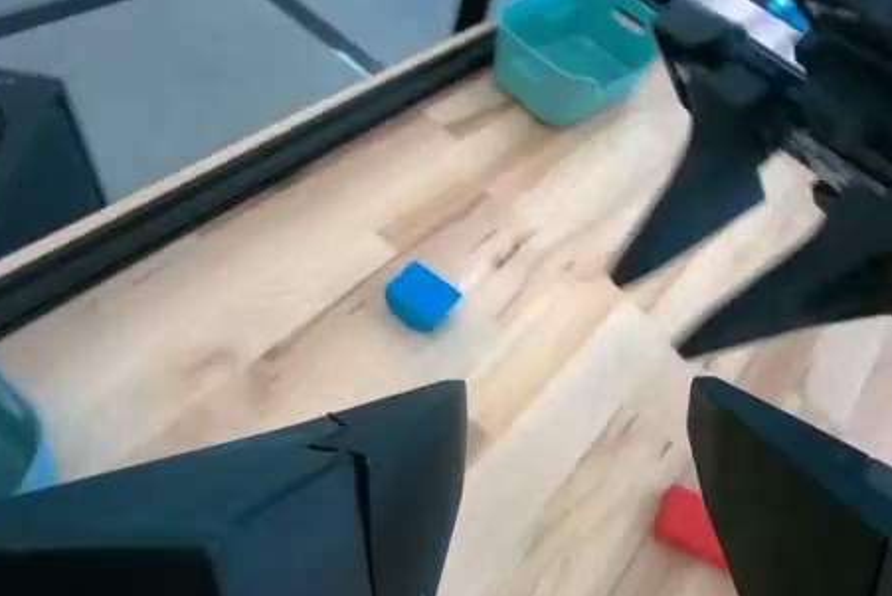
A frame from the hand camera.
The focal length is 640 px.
Query: To extend this photo's scene beyond the small blue cube at 422,299, continuing away from the gripper, should I add canvas on the left or right edge? Return JSON.
Result: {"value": "left"}
Query: After rotating the image a quarter turn to the left, would the red block at 681,527 sit below or above the small blue cube at 422,299? Return JSON.
Result: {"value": "above"}
Query: If the red block at 681,527 were nudged away from the picture's centre line, which way would it travel, left or right? Return JSON.
Result: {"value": "right"}
Query: If y coordinates were measured upward from the bottom edge of the photo, which of the small blue cube at 422,299 or the red block at 681,527 would have the smaller y? Return JSON.
Result: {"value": "the red block"}
